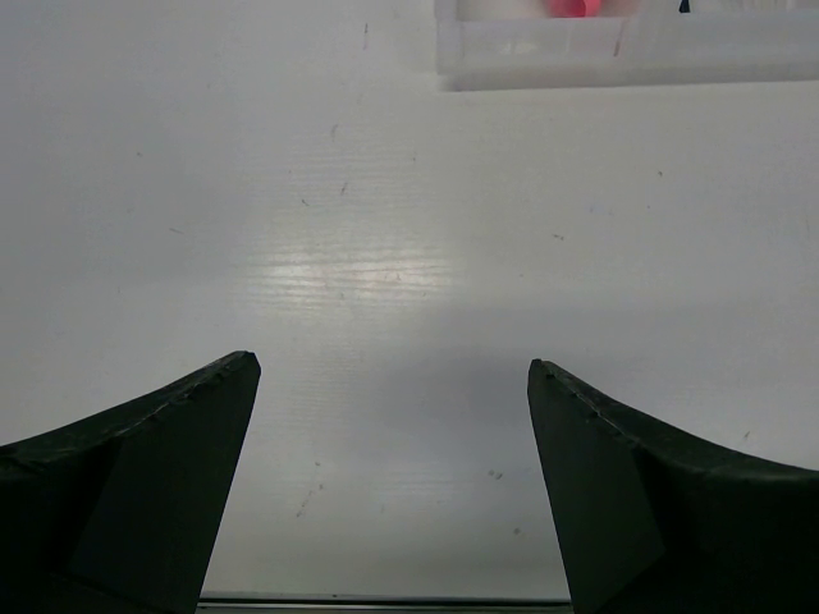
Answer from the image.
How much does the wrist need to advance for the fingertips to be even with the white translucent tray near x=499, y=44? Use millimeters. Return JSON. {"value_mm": 217}
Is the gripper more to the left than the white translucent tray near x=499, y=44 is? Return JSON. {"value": true}
